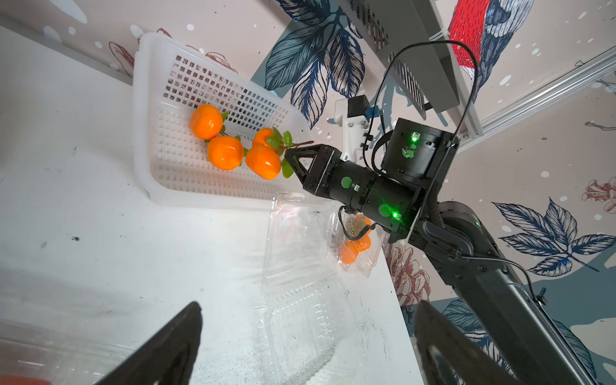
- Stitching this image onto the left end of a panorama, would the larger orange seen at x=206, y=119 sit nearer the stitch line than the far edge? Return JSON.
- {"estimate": "no"}
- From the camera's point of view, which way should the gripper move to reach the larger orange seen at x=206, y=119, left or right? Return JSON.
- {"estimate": "left"}
